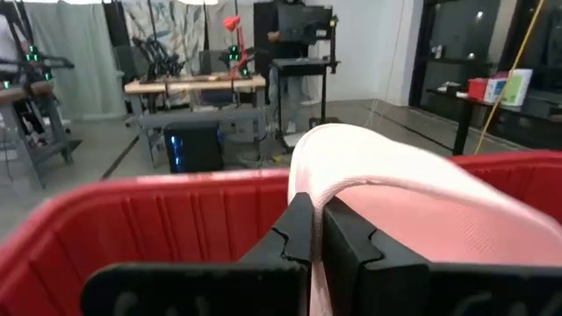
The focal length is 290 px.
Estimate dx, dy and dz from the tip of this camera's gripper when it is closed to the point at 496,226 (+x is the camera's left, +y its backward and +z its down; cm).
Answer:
(-7.6, -0.5, 0.8)

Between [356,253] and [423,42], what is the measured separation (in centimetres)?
545.6

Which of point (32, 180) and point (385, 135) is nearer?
point (32, 180)

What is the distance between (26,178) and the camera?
271.0 cm

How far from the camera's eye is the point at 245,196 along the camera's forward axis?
300 mm

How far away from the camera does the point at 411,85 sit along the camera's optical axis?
4.885 metres

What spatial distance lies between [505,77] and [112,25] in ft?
15.213

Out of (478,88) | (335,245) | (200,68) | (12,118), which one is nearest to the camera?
(335,245)

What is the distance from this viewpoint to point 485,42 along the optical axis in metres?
3.653

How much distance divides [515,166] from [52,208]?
476 millimetres

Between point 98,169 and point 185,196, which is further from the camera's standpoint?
point 98,169

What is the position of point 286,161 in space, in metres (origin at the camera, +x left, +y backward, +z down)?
(-0.032, -2.946, 0.003)

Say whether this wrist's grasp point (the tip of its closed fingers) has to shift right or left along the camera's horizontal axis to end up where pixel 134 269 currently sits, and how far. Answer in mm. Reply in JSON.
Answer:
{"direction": "left", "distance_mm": 28}

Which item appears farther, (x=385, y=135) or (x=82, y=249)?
(x=385, y=135)

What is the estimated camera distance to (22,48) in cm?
314.4

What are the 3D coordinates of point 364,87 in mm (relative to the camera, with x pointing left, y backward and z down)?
(-1390, -4854, -1257)

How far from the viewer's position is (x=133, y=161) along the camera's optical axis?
10.375ft

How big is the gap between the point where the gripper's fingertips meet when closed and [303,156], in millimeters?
41

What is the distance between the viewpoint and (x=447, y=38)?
4.204 m

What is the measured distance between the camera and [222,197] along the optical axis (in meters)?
0.297

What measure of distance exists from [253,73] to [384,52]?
267.4cm

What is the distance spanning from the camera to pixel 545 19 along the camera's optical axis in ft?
9.956

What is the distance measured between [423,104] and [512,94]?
304.9cm

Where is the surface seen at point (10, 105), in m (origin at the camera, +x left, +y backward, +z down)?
(2.417, -2.489, -0.486)

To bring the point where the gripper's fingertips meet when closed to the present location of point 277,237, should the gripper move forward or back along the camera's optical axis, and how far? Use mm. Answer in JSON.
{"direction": "back", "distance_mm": 39}

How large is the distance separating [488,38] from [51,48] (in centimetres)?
589.0

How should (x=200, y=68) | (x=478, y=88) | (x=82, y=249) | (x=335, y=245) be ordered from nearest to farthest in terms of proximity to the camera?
(x=335, y=245) → (x=82, y=249) → (x=478, y=88) → (x=200, y=68)
